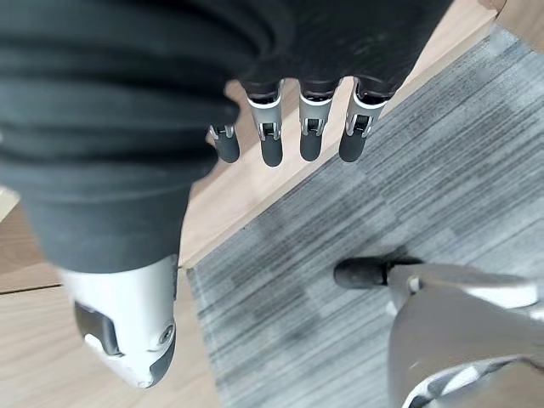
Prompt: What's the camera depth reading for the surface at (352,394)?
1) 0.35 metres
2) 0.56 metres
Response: 2

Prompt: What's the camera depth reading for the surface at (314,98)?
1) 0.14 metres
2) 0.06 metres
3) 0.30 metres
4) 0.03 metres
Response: 1

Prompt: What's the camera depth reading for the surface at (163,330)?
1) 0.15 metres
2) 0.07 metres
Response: 2

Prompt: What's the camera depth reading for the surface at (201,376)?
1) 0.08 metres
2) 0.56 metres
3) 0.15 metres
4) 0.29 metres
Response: 2

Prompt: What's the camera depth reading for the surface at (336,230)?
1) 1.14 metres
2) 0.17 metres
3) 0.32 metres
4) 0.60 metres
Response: 4

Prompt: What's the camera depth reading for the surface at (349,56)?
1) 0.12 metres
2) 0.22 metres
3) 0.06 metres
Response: 3

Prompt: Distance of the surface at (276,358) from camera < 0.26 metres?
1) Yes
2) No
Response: 2

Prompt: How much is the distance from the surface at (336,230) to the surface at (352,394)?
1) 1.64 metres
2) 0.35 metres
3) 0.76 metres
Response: 2

